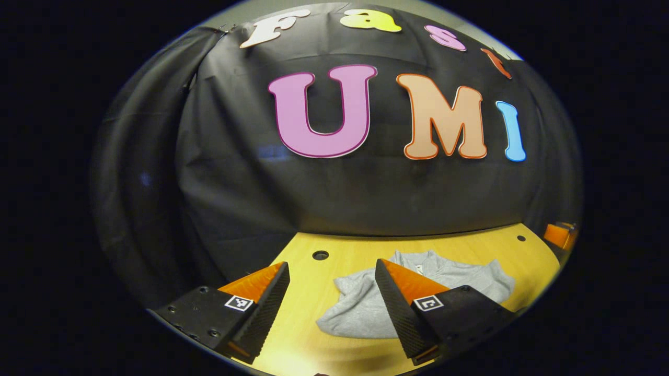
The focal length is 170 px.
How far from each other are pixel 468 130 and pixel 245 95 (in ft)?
2.38

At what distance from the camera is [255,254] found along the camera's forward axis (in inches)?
22.53

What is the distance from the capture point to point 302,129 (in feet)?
1.48

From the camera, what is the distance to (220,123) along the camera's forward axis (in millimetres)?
441

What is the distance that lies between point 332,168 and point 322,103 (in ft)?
0.74

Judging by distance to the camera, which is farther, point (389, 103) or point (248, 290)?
point (389, 103)

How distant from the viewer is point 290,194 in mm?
529

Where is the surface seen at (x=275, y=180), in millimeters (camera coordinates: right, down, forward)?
(-191, -36, 514)

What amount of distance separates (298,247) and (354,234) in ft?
0.71

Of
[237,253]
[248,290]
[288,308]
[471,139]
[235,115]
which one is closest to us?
[248,290]

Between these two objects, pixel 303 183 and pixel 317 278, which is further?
pixel 303 183

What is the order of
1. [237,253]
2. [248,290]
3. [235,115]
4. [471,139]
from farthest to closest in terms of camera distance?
[237,253] > [235,115] > [471,139] > [248,290]

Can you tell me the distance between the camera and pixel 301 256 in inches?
21.05

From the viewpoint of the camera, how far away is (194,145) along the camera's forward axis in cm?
44.0

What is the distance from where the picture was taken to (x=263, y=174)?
509mm

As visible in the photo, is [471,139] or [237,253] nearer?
[471,139]

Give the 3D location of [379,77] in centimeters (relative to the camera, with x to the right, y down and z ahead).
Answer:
(13.0, -37.0, 36.4)

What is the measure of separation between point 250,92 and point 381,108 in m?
0.42

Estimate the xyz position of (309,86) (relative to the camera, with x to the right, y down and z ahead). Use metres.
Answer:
(-0.074, -0.344, 0.400)

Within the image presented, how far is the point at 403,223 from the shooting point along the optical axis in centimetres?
52.2

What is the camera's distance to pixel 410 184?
1.540 feet

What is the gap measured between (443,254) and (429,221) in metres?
0.14

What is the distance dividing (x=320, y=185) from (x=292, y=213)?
16.0 cm
